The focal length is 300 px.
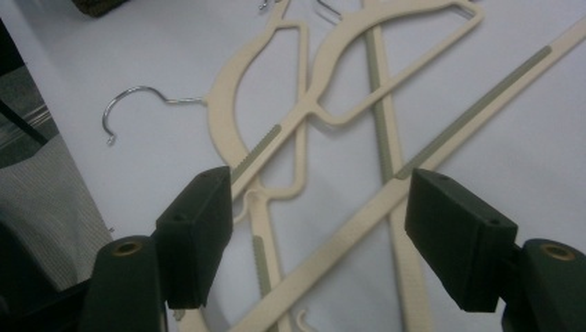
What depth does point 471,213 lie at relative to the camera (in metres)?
0.071

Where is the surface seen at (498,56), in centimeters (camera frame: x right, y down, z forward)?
(14.5, -7.8, 21.0)

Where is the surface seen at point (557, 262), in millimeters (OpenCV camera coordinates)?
(54, 20, 61)

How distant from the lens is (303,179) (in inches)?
7.17

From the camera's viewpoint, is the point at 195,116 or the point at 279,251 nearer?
the point at 279,251

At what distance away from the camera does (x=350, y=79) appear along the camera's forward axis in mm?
215

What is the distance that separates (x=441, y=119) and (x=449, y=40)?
0.071 metres

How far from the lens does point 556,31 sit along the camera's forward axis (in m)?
0.214

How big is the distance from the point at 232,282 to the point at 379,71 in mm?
169

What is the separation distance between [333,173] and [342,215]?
0.026 metres

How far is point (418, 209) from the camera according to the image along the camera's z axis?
9.2 centimetres

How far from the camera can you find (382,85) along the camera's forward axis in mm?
207

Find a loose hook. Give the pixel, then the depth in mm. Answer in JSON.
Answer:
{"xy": [140, 89], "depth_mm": 235}

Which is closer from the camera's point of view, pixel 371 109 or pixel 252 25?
pixel 371 109

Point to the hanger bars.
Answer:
[318,104]

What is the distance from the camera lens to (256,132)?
0.669ft

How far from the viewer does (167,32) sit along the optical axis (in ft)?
0.863

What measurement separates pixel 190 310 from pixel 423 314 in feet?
0.382
